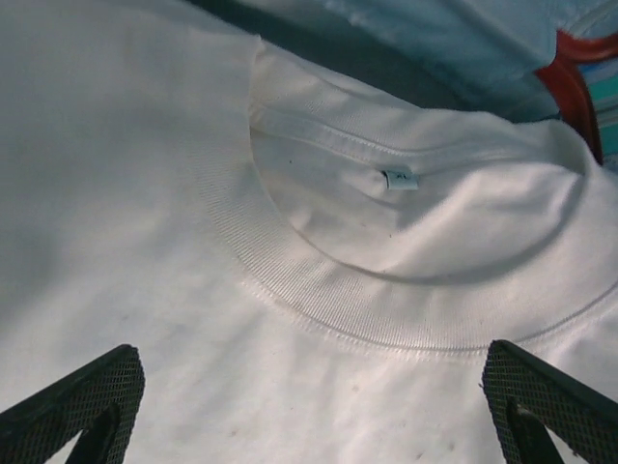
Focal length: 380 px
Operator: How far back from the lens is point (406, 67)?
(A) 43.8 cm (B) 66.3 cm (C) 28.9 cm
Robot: C
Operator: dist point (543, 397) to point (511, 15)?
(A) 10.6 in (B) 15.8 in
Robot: A
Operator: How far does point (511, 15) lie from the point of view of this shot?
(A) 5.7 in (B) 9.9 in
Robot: B
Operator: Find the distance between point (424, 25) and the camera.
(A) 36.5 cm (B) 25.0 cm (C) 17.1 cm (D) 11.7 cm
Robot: B
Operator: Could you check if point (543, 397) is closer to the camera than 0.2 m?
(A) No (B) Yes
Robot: B
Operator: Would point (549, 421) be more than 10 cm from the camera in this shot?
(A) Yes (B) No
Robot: B
